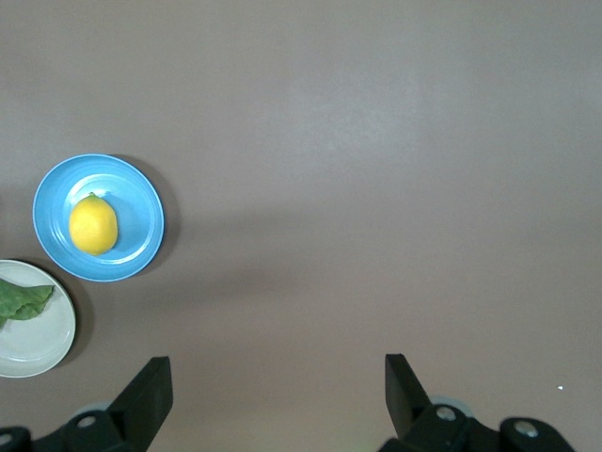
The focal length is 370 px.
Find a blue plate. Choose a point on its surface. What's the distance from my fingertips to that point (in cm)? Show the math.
Where the fingertips would meet: at (278, 360), depth ≈ 16.4 cm
Blue plate: at (107, 176), depth ≈ 56.2 cm
Ahead = object depth - fingertip depth = 56.2 - 16.4 = 39.8 cm
Right of the fingertips ≈ -29.3 cm
Down from the fingertips ≈ -13.9 cm
Total distance = √(ahead² + right² + down²) = √(39.8² + (-29.3)² + (-13.9)²) = 51.3 cm
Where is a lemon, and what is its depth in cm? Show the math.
Pixel: (92, 218)
Edges: (77, 203), (109, 249)
Size in the image = √((109 - 77)² + (249 - 203)²) = 56 px
Real size ≈ 7.9 cm
Depth = focal length · real size / size in the image = 370 · 7.9 / 56 = 52.2 cm
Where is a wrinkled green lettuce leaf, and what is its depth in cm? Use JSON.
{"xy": [22, 303], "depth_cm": 56.0}
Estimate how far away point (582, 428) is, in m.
0.658
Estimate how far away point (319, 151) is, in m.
0.568
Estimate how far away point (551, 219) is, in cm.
59.3
